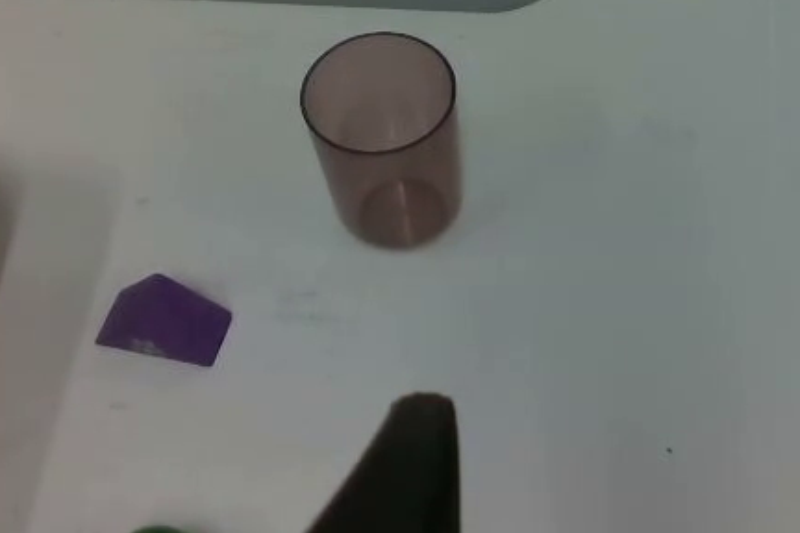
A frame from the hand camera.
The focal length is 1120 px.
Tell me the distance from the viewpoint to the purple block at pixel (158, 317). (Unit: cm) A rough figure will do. 52 centimeters.
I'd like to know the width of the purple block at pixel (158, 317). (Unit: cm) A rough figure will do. 3 centimeters.
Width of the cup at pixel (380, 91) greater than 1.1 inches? Yes.
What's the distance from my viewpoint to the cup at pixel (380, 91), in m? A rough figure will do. 0.54 meters.
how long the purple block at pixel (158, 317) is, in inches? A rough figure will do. 2 inches.
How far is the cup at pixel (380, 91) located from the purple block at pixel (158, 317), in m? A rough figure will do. 0.15 meters.
